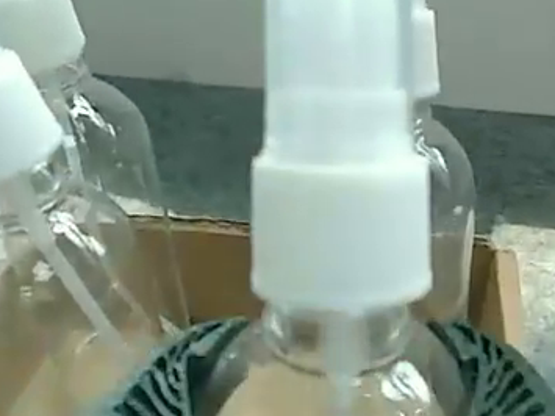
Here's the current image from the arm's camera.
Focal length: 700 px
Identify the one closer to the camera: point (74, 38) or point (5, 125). It's point (5, 125).
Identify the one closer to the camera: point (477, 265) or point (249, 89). It's point (477, 265).
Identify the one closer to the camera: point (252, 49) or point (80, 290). It's point (80, 290).
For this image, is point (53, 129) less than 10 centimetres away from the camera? no
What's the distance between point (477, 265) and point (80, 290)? Looks like 11.5 centimetres.
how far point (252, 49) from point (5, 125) I get 27.1 centimetres.
